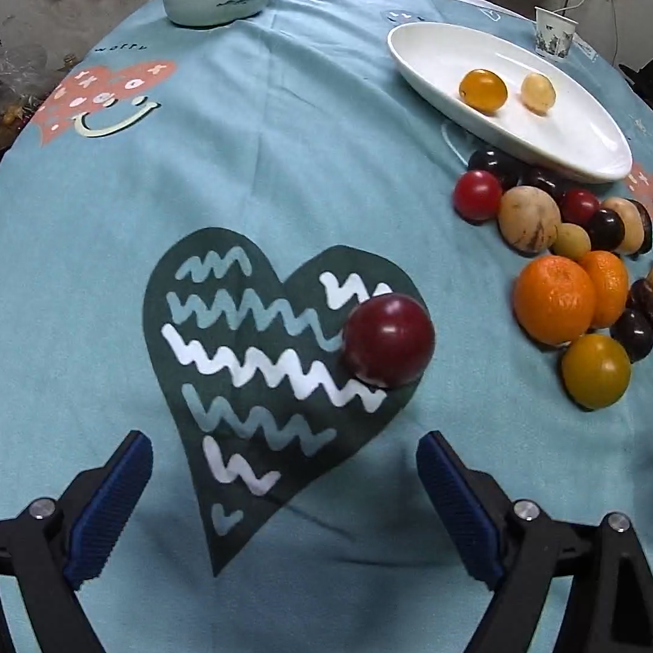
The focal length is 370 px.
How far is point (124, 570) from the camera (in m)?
0.125
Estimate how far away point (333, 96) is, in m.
0.242
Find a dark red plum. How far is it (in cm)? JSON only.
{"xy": [389, 339], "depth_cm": 13.4}
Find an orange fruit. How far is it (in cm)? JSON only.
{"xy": [481, 89], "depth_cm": 20.9}
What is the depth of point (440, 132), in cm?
22.3
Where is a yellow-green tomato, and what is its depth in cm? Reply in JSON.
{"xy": [595, 371], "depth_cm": 12.8}
